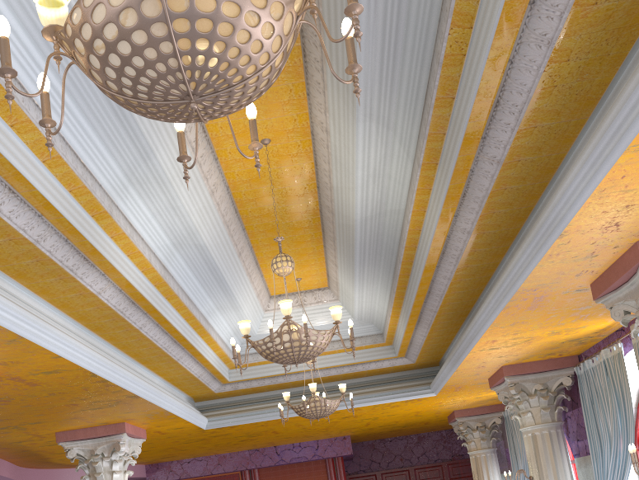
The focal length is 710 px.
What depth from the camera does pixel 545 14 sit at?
152 inches

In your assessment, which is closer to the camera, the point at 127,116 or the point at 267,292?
the point at 127,116

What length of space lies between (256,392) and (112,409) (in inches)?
149

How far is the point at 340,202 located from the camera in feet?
24.4

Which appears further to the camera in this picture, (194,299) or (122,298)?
(194,299)

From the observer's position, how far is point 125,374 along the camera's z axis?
24.7 feet

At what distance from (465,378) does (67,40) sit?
9.17 meters

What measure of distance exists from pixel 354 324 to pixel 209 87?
927 centimetres

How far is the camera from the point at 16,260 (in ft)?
17.8

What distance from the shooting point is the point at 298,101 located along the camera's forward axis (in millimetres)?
6249

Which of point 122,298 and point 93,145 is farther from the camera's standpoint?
point 122,298

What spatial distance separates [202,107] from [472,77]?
255 centimetres

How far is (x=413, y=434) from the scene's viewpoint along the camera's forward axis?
18.2 m

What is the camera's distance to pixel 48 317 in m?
6.29

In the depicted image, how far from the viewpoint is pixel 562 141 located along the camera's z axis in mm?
5043

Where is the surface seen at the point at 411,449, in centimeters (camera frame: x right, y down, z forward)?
(246, 548, 1819)

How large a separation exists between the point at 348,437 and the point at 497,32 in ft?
43.9

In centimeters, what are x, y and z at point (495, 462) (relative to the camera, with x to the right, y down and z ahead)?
(369, 455, 1419)

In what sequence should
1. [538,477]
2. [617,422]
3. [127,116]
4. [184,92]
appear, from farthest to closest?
[538,477] > [617,422] > [127,116] > [184,92]

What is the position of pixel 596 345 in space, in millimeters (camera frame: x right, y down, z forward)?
(3615, 1366, 9274)

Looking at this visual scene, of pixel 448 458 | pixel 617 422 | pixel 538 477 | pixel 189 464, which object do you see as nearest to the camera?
pixel 617 422

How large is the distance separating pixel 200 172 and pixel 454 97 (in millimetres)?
2624

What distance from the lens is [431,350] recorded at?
10.9 metres
